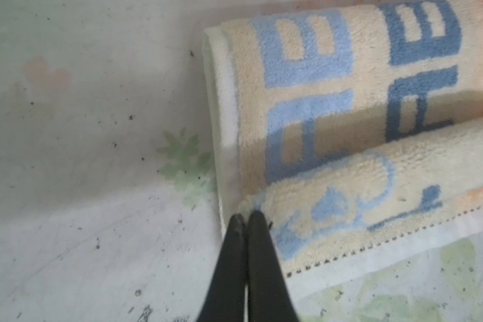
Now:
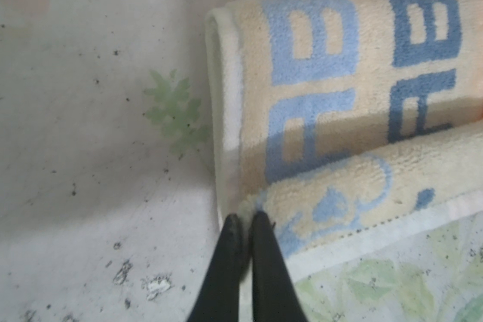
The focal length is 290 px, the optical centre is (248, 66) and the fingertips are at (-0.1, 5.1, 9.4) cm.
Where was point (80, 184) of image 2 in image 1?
[103, 238]
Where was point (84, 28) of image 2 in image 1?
[101, 98]
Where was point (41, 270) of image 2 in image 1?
[71, 318]
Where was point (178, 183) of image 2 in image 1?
[192, 232]
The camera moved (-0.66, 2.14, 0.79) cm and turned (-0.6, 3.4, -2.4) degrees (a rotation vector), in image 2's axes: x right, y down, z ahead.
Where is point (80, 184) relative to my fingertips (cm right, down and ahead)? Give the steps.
Match in image 1: (103, 238)
Lens distortion: small, but non-square pixels can throw off triangulation
Depth: about 11.0 cm
Right of the camera: about -6.4 cm
Down from the camera: about 4.2 cm
From the fingertips = (right, down, depth) - fingertips = (-6.4, 4.2, 11.0) - (-0.1, 5.1, 9.4) = (-6.3, -0.9, 1.6) cm
If I closed now, would that point be between the fingertips? no
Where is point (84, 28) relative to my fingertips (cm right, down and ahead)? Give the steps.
Match in image 1: (101, 98)
Lens distortion: small
With the camera's turn undone = (101, 98) rotated by (0.6, -3.4, 2.4) degrees = (78, 89)
Parallax in y = 89 - 28 = 61 px
Pixels from centre = 89 - 66 = 23 px
Depth = (focal length * move down - pixels from centre * move ahead) / parallax = (290 * 2.14 - 23 * 0.79) / 61 = (620.6 - 18.17) / 61 = 602.43 / 61 = 9.9 cm
Right of the camera = (x - centre x) * depth / focal length = (84 - 248) * 9.9 / 290 = -5.6 cm
Down from the camera = (y - centre y) * depth / focal length = (28 - 66) * 9.9 / 290 = -1.3 cm
From the fingertips = (right, down, depth) - fingertips = (-5.6, -1.3, 9.9) - (-0.1, 5.1, 9.4) = (-5.5, -6.4, 0.5) cm
If I closed now, would that point be between the fingertips? no
